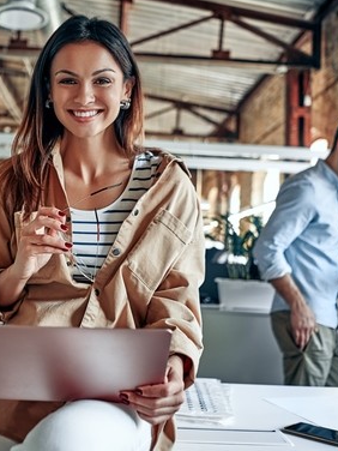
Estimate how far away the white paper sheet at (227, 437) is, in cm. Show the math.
Endpoints: (177, 435), (286, 438)
Actual size ≈ 21.8 cm
Size in pixels = sqrt((286 - 177)^2 + (438 - 435)^2) = 109 px
Focal length ≈ 580 px
Depth = focal length * actual size / size in pixels = 580 * 21.8 / 109 = 116.0 cm
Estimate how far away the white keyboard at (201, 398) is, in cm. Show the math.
Endpoints: (176, 414), (233, 414)
Actual size ≈ 13.5 cm
Size in pixels = 233 - 176 = 57 px
Depth = focal length * actual size / size in pixels = 580 * 13.5 / 57 = 137.4 cm
